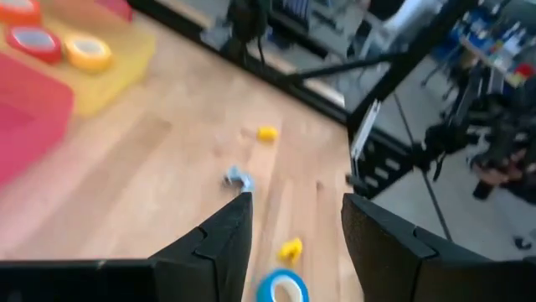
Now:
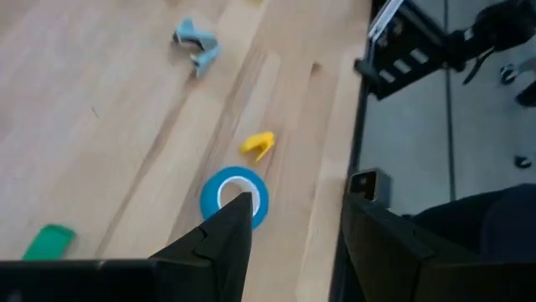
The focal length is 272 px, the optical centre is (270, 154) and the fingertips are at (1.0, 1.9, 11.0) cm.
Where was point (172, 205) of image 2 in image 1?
out of view
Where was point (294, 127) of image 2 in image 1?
[313, 236]
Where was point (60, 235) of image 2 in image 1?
out of view
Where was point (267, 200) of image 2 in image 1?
[307, 295]
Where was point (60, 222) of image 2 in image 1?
out of view
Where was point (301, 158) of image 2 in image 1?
[324, 259]
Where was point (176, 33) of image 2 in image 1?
[227, 177]
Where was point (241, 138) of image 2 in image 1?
[278, 247]
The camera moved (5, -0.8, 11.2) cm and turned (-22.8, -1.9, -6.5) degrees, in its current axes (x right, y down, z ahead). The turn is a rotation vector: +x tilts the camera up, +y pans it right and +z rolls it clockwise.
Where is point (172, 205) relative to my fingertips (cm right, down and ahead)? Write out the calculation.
Same point in image 1: out of view, so can't triangulate
Depth ≈ 24.4 cm
Right of the camera = (x - centre x) × depth / focal length = (172 - 270) × 24.4 / 272 = -8.8 cm
Down from the camera = (y - centre y) × depth / focal length = (205 - 154) × 24.4 / 272 = 4.6 cm
Offset = (right, down, depth) - fingertips = (-8.8, 4.6, 24.4) - (1.0, 1.9, 11.0) = (-9.8, 2.7, 13.4) cm
Between the fingers? no
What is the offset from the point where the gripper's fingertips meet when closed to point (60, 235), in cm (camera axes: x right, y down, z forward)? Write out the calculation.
Same point in image 1: out of view, so can't triangulate
Depth ≈ 19.4 cm
Right of the camera = (x - centre x) × depth / focal length = (60 - 270) × 19.4 / 272 = -15.0 cm
Down from the camera = (y - centre y) × depth / focal length = (235 - 154) × 19.4 / 272 = 5.8 cm
Offset = (right, down, depth) - fingertips = (-15.0, 5.8, 19.4) - (1.0, 1.9, 11.0) = (-16.0, 3.9, 8.4) cm
Between the fingers? no
